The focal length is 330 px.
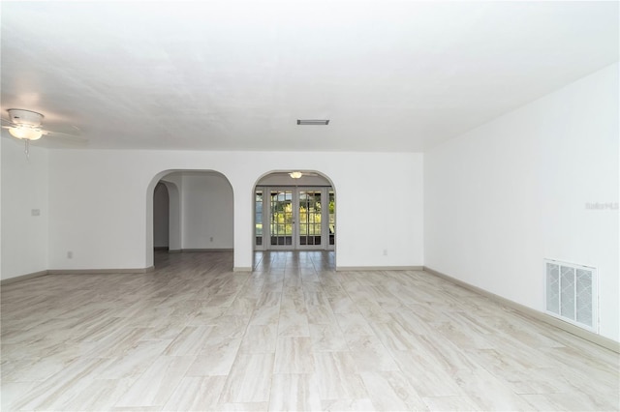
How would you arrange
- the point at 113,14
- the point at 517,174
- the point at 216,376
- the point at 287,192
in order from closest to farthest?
1. the point at 113,14
2. the point at 216,376
3. the point at 517,174
4. the point at 287,192

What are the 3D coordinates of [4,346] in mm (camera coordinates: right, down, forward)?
(-2762, 1274, 3021)

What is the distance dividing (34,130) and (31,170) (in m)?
2.97

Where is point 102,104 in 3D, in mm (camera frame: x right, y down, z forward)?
(-2393, -1166, 3850)

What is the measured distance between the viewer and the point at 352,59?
8.89 feet

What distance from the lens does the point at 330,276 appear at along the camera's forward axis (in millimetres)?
6512

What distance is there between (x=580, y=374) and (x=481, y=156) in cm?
320

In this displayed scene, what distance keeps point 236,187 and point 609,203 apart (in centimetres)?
569

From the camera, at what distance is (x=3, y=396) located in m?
2.21

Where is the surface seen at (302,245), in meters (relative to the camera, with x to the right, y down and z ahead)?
(-0.24, 1.30, 11.10)

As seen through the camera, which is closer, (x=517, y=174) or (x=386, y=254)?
(x=517, y=174)

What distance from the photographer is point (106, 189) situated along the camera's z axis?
669 cm

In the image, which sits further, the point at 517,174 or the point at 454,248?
the point at 454,248

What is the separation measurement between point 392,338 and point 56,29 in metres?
3.63

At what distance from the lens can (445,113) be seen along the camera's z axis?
4.27 m

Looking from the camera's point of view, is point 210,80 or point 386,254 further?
point 386,254

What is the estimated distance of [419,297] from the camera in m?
4.78

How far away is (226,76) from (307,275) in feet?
14.6

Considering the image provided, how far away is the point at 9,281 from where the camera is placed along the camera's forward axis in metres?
5.76

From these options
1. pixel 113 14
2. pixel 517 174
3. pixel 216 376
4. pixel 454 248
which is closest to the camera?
pixel 113 14

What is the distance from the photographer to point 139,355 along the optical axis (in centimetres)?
283

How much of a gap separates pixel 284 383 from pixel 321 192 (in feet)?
29.0

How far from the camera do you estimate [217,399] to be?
2.15 meters
